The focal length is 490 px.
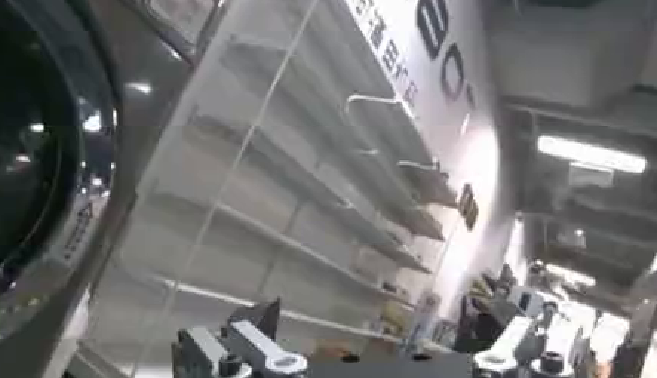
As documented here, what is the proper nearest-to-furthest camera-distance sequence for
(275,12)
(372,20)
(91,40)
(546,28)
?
1. (91,40)
2. (275,12)
3. (372,20)
4. (546,28)

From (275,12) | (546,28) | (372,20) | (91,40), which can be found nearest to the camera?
(91,40)

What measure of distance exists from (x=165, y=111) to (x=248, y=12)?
1.273 m

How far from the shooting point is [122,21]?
2.330ft

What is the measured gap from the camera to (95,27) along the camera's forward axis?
2.243 feet

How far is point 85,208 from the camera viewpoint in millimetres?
727

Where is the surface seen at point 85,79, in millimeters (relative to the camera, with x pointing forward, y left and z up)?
(694, 334, 151)

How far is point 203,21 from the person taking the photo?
0.826m

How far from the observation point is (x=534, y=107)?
5137 mm

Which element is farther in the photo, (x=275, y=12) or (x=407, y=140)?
(x=407, y=140)

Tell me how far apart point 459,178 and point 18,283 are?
4.664 m

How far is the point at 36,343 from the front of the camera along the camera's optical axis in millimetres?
761

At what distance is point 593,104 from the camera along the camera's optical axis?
4.554 metres

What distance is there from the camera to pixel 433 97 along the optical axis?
383.2 centimetres

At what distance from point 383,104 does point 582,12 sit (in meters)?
2.515

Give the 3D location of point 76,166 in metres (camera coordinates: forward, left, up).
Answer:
(0.715, 0.357, 0.031)

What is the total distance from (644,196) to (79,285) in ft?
22.051

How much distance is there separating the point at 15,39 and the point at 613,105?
5212 mm

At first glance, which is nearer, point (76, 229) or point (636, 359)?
point (76, 229)

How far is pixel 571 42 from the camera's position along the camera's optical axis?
13.060 ft

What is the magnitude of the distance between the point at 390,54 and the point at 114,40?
255.9cm

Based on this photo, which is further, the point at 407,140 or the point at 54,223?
the point at 407,140

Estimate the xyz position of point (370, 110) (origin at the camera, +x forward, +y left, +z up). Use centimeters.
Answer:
(274.9, -23.6, 43.8)
